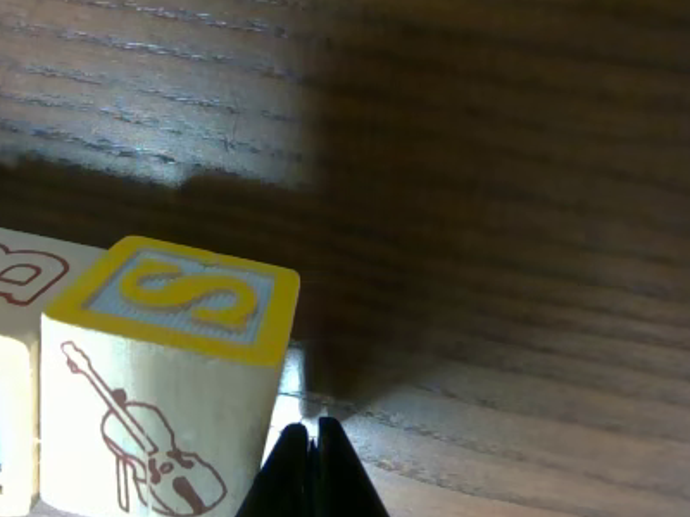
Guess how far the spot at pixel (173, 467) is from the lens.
The camera is separated from the spot at pixel (173, 467) by 7.3 centimeters.
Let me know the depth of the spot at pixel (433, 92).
From where the picture was taken, the spot at pixel (433, 92) is about 8.2 centimeters away.
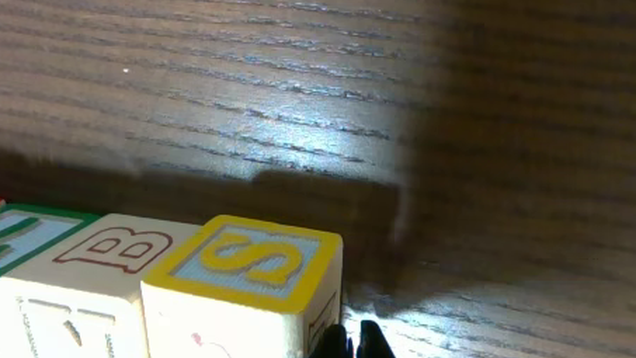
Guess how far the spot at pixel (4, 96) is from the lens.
The camera is separated from the spot at pixel (4, 96) by 11.2 centimeters.
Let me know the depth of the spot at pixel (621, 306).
From where the picture was taken, the spot at pixel (621, 306) is about 8.5 centimeters away.
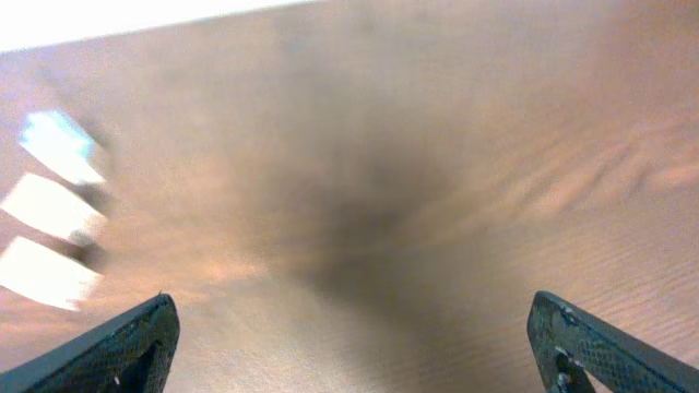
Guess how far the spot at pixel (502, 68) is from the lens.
The camera is separated from the spot at pixel (502, 68) by 37.7 centimeters.
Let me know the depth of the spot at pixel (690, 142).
From where the picture was taken, the spot at pixel (690, 142) is about 32.7 centimeters away.
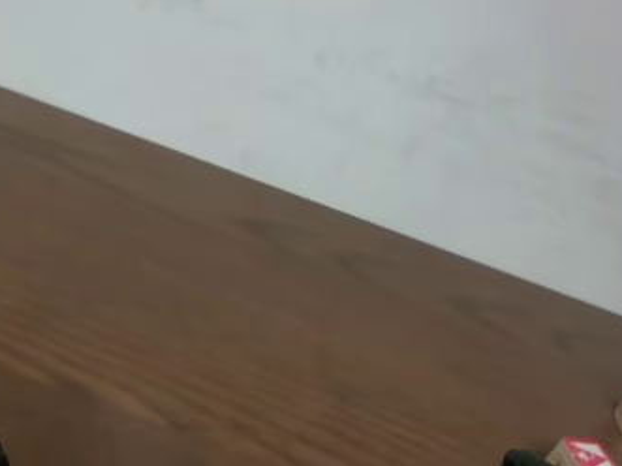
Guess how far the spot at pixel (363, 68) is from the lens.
The camera is separated from the spot at pixel (363, 68) by 56.3 centimeters.
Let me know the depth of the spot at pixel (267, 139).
From where the picture was taken, the spot at pixel (267, 139) is about 59.7 centimeters away.
